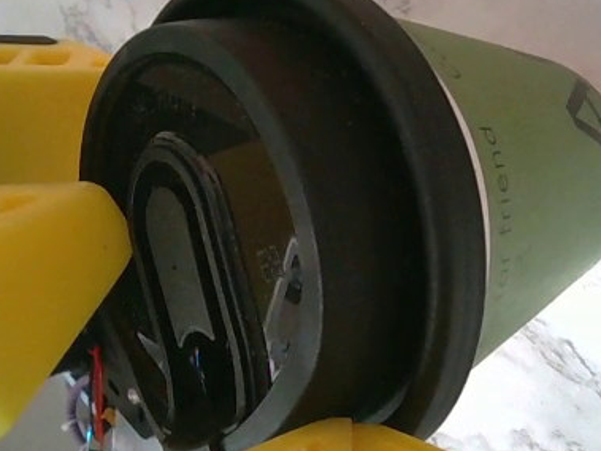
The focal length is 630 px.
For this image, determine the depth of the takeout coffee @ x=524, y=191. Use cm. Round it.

roughly 10 centimetres

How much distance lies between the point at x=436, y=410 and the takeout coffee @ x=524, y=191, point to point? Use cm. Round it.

roughly 4 centimetres

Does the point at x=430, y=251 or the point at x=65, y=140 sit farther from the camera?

the point at x=65, y=140

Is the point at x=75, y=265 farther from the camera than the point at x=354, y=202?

yes

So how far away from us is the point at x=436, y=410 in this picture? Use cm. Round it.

roughly 9 centimetres

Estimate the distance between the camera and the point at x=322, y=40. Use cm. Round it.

roughly 9 centimetres

